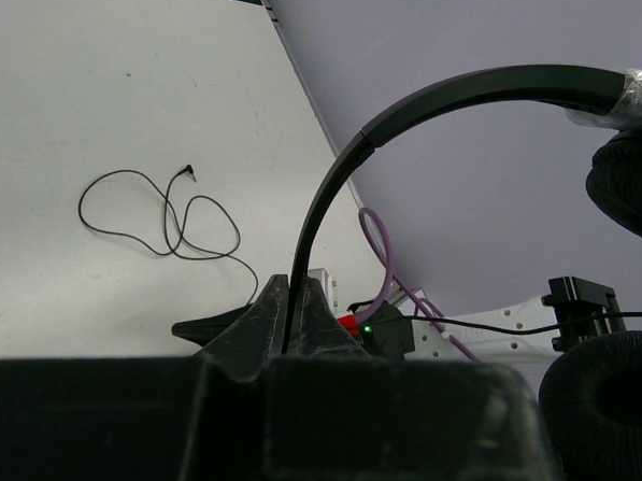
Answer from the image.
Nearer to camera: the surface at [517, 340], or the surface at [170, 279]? surface at [517, 340]
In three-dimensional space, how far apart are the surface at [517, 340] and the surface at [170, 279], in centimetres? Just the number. 42.7
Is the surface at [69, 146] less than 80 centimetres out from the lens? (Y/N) Y
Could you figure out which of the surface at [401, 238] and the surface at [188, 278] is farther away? surface at [401, 238]
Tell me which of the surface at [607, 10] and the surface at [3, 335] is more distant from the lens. surface at [607, 10]
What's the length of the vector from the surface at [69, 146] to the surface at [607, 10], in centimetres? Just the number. 78.2
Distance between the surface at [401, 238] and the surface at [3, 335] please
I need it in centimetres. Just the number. 72.4
